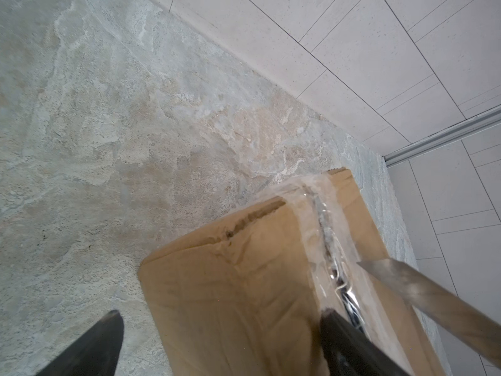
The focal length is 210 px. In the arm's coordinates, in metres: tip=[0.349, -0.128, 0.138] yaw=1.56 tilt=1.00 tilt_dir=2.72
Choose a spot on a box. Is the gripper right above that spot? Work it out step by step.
Box: pixel (240, 285)
Spot straight below the gripper: (218, 322)
Gap right in the image ≈ -0.005 m (as if seen from straight overhead; perspective puts the point's pixel right of the landing spot)
Gap up in the image ≈ 0.013 m
Image right, in the arm's axes = (cos(yaw), sin(yaw)) = (cos(1.56), sin(1.56)) = (0.011, 1.000)
Image up, in the arm's axes = (-sin(yaw), cos(yaw)) = (-1.000, 0.011)
Move = gap right × image right + gap up × image up = -0.005 × (0.011, 1.000) + 0.013 × (-1.000, 0.011) = (-0.013, -0.005) m
Target = tip + move = (0.349, -0.128) + (-0.013, -0.005) = (0.336, -0.133) m
Distance to move = √((-0.013)² + (-0.005)²) = 0.014 m
Lined up (within 0.02 m)? 0.014 < 0.02, so yes
